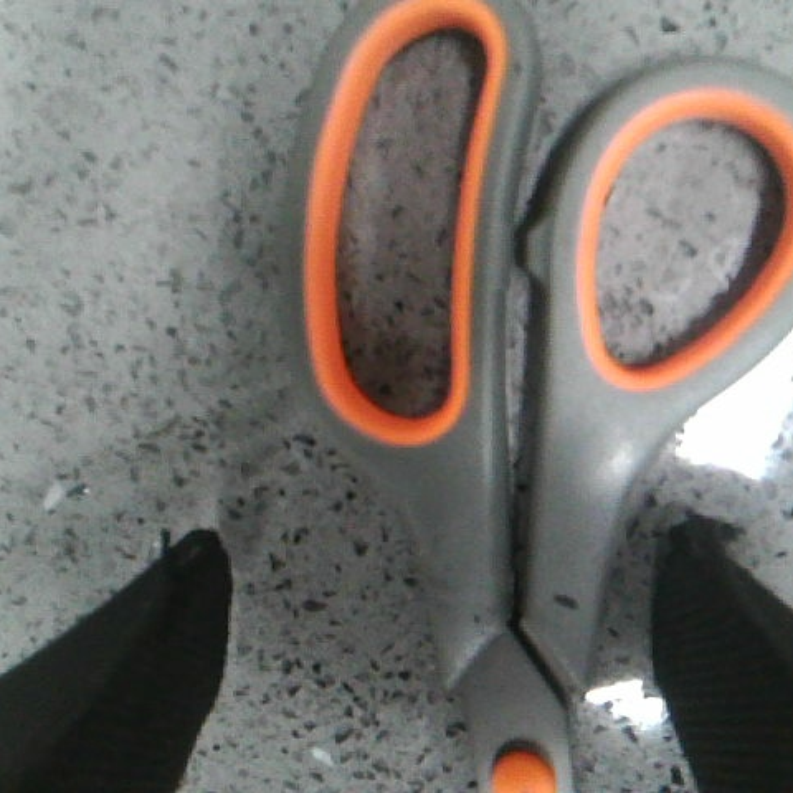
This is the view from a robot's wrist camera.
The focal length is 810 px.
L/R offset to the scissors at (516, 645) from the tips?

The left/right gap between the gripper fingers and the scissors at (516, 645) measures 1.1 centimetres to the right.

